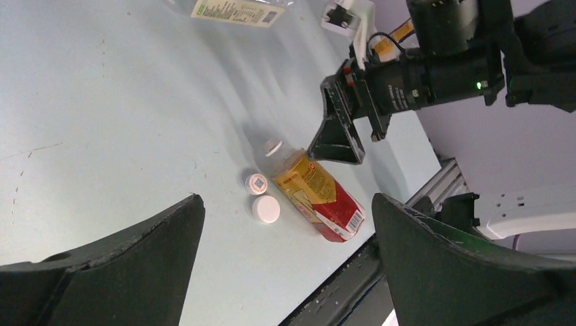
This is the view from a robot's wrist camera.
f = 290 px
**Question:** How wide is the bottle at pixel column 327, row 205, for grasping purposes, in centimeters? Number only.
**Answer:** 6.7

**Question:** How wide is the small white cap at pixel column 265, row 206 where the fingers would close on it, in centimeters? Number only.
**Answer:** 4.1

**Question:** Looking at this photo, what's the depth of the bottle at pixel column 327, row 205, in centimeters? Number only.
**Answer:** 41.0

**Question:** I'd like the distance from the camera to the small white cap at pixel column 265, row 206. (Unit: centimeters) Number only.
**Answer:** 40.5

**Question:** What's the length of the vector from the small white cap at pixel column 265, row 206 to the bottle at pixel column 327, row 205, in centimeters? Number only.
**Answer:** 8.6

